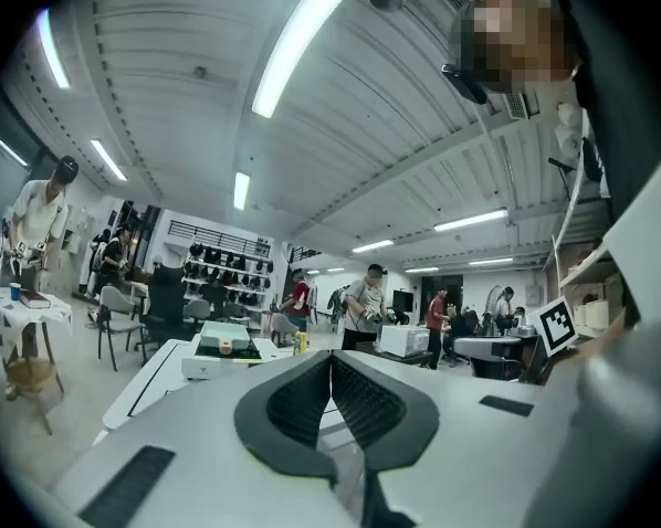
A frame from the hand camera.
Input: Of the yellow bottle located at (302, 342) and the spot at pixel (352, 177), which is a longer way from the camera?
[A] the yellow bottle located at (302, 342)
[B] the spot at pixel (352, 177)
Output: [B] the spot at pixel (352, 177)
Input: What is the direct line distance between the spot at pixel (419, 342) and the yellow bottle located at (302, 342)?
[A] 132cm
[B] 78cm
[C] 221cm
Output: [A] 132cm
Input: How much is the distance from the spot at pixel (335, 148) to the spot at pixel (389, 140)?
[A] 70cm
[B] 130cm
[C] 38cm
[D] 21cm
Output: [A] 70cm
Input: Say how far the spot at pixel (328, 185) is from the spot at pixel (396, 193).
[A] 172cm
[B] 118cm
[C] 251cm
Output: [B] 118cm
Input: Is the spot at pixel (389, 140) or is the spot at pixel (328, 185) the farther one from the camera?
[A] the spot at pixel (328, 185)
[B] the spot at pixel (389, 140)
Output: [A] the spot at pixel (328, 185)
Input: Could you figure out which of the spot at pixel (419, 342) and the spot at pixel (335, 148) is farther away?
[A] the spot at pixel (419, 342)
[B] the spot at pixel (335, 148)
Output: [B] the spot at pixel (335, 148)
